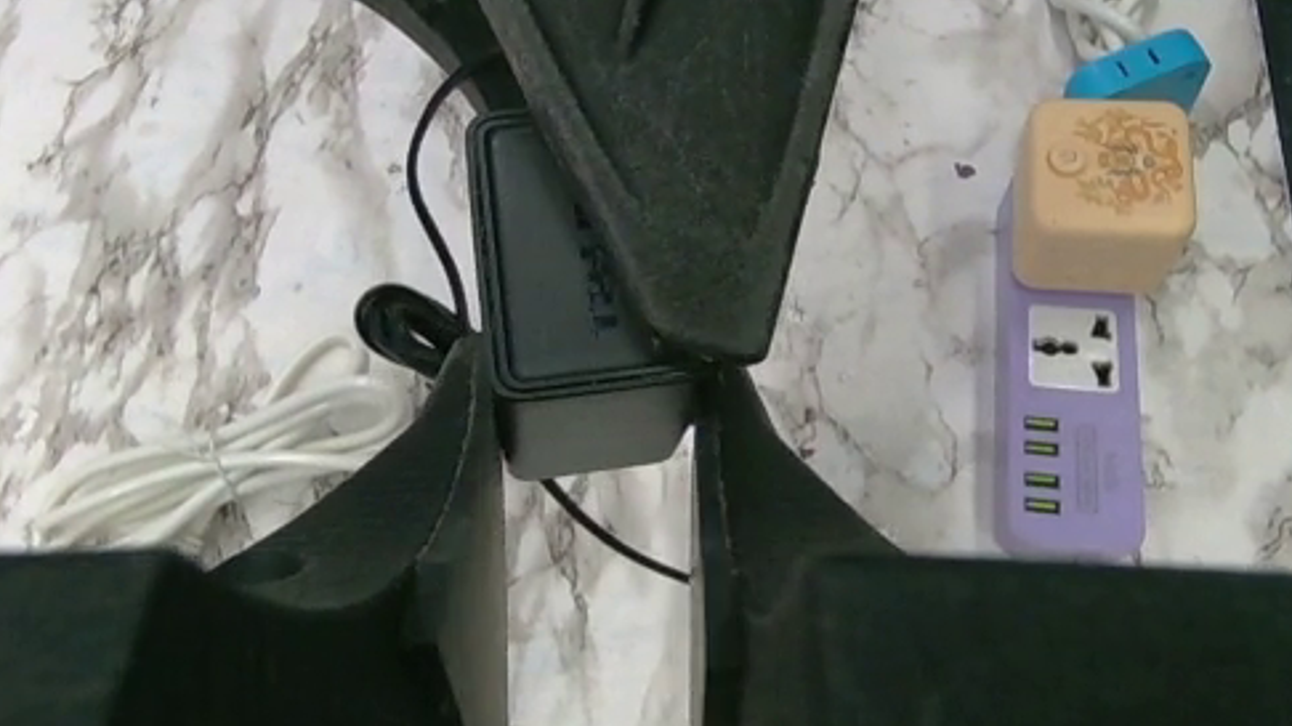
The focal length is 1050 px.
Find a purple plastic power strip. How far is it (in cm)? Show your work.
Position in the image: (1072, 498)
Edges: (996, 379), (1135, 375)
Apparent span = sqrt((1135 - 996)^2 + (379 - 375)^2) = 139 px
Actual span: about 5.2 cm
Depth = focal length * actual span / apparent span = 1050 * 5.2 / 139 = 39.3 cm
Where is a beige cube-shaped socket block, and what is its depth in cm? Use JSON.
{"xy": [1104, 211], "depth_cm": 36.8}
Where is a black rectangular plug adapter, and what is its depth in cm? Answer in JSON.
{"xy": [588, 392], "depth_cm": 11.5}
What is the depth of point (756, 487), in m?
0.093
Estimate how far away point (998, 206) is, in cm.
46.7
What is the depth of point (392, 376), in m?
0.472
